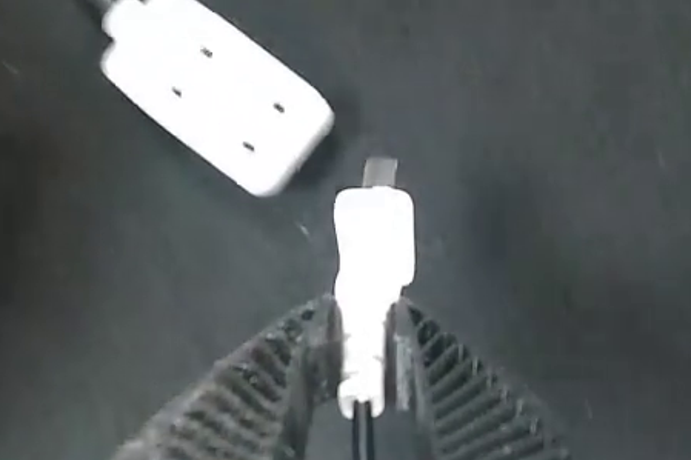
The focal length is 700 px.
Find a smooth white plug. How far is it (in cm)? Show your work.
Location: (182, 63)
Endpoints: (110, 8), (305, 159)
Apparent size = √((305 - 110)² + (159 - 8)²) = 247 px
Real size ≈ 5.9 cm
Distance = focal length · real size / apparent size = 700 · 5.9 / 247 = 16.7 cm
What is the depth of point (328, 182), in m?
0.187
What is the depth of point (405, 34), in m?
0.187
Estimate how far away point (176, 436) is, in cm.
9.1
